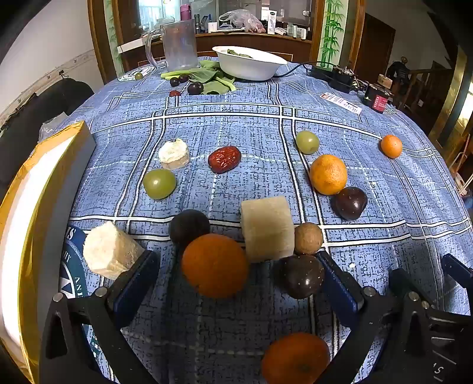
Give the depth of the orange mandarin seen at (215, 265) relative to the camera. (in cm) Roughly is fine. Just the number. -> 8
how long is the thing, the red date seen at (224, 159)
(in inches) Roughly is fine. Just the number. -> 1
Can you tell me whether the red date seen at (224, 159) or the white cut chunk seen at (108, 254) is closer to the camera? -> white cut chunk
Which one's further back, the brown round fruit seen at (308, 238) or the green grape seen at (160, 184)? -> green grape
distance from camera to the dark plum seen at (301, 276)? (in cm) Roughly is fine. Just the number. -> 8
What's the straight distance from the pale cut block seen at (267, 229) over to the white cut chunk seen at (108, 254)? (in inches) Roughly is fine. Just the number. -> 3
